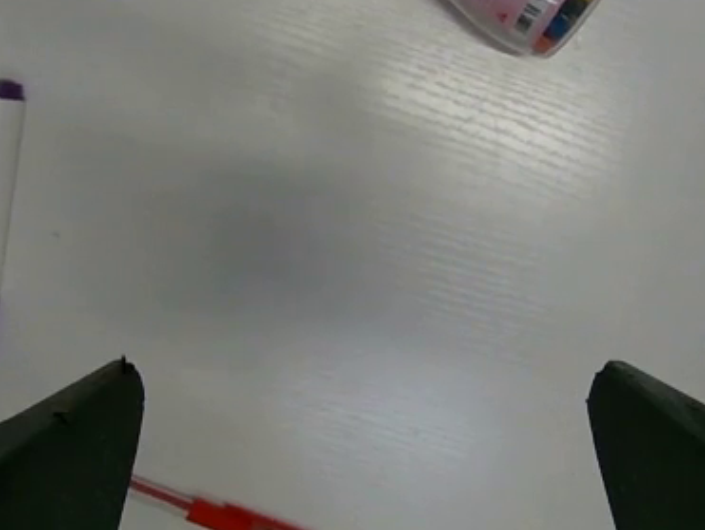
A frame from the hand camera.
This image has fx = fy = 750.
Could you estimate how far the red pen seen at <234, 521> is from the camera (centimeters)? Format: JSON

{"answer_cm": 34.9}

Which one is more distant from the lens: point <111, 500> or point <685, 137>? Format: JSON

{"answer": "point <685, 137>"}

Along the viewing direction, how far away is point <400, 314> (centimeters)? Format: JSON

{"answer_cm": 32.7}

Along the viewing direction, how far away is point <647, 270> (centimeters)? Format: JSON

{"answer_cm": 32.3}

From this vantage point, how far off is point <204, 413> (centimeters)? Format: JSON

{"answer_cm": 33.8}

